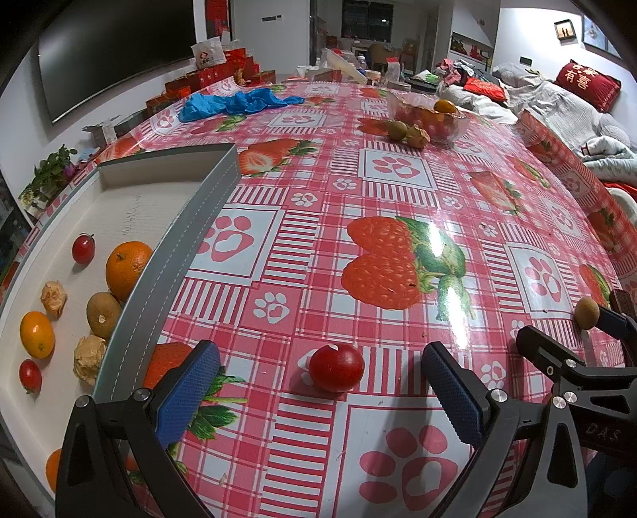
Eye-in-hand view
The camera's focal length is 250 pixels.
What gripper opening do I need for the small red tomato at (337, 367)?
Somewhere near 0.023 metres.
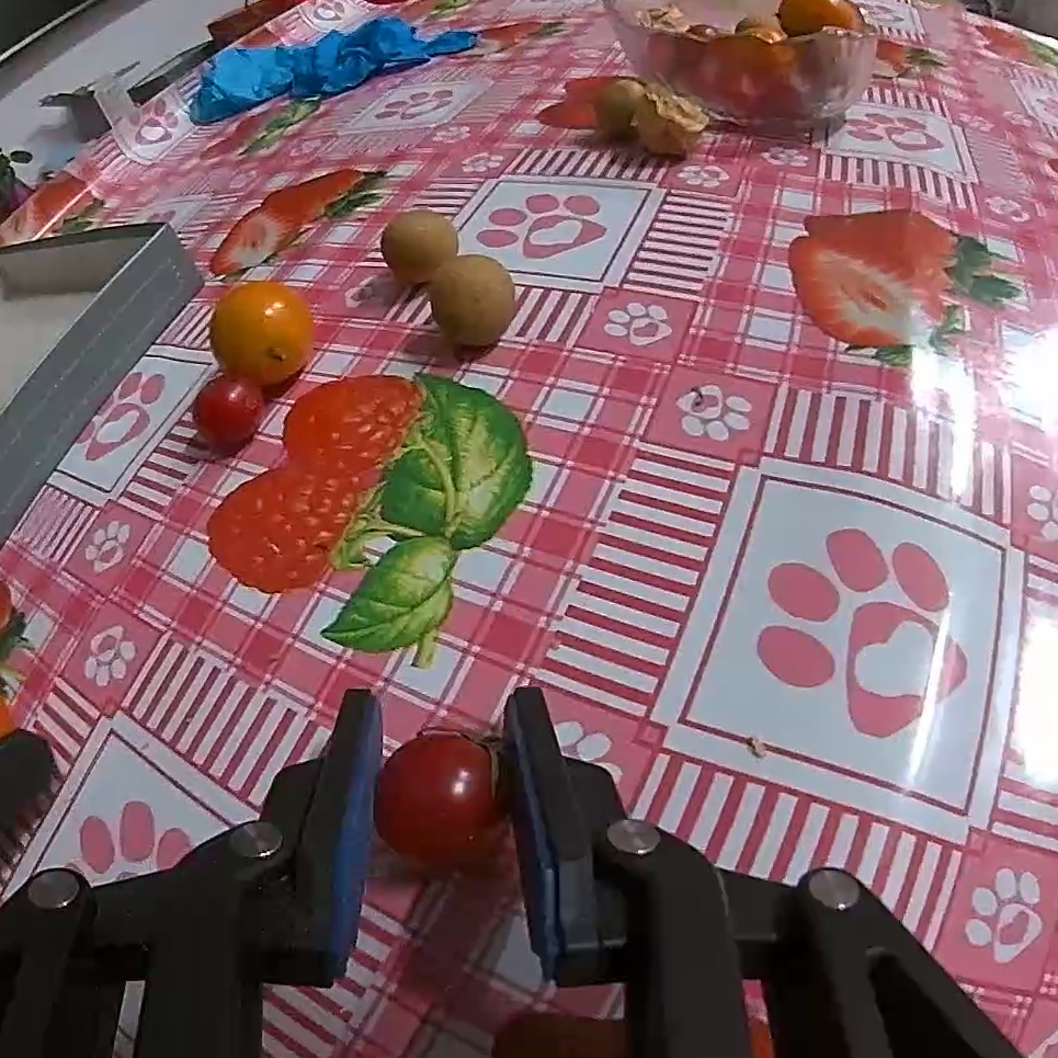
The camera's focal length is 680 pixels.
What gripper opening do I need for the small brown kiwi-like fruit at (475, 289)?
Somewhere near 0.024 metres.
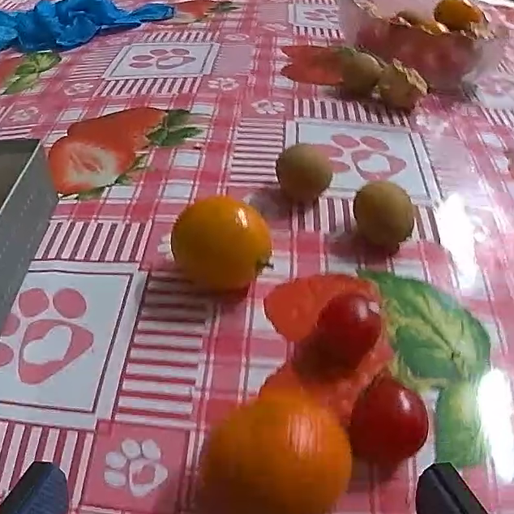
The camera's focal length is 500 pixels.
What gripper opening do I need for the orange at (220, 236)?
Somewhere near 0.035 metres.
